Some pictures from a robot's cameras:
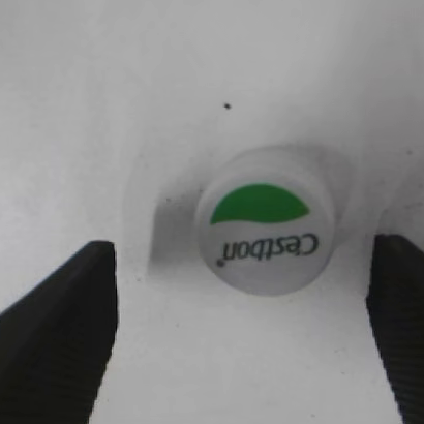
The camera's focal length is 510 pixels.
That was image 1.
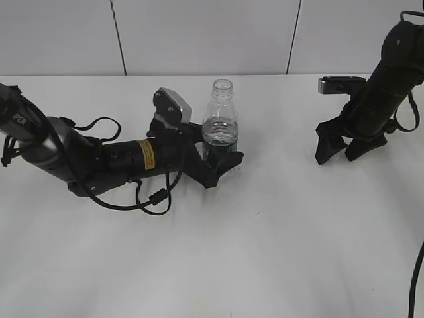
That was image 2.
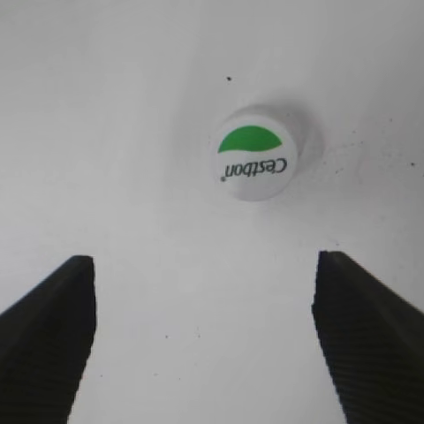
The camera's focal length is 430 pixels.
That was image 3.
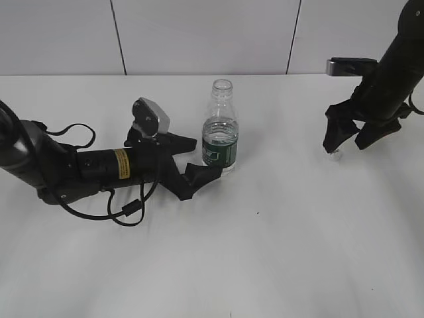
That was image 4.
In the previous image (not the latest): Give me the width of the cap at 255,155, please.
1.1 inches.
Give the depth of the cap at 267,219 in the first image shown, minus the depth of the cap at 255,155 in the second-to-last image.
-1.5 inches.
